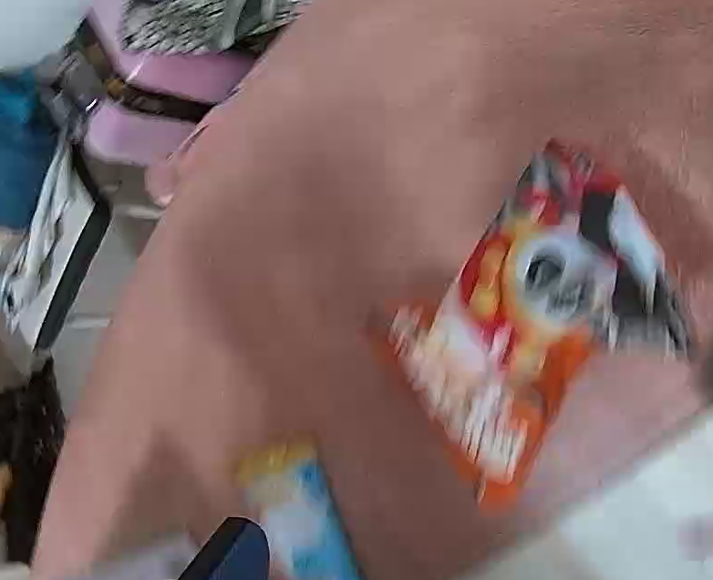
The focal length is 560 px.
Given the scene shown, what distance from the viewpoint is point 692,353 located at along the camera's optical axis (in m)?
0.19

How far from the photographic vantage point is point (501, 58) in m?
0.23

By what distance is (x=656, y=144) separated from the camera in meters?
0.19

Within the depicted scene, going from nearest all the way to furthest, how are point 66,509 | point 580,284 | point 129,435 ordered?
point 580,284, point 129,435, point 66,509

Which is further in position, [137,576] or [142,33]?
[142,33]

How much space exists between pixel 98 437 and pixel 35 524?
1735 mm

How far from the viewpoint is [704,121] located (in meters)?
0.18

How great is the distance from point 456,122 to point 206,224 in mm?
165

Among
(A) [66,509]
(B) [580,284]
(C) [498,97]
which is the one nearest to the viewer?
(B) [580,284]

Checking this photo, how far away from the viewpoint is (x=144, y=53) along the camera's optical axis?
0.76 meters

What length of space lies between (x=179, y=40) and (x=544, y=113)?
28.02 inches

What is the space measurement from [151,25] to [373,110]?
69.3 centimetres

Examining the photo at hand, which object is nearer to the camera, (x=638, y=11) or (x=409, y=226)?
(x=638, y=11)

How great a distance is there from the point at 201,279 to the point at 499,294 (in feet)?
0.67

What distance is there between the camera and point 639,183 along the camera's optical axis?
0.649 feet

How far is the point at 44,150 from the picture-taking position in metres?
0.89

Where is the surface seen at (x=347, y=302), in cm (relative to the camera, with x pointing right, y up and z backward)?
(-0.4, -0.6, -27.6)

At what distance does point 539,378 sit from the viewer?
187mm

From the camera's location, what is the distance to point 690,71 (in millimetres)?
183

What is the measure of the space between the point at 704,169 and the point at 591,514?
15.4cm

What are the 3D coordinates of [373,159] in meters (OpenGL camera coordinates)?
(0.006, 0.062, -0.265)

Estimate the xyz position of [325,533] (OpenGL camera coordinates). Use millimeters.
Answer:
(-20, -123, -270)

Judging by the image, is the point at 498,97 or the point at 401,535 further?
the point at 401,535
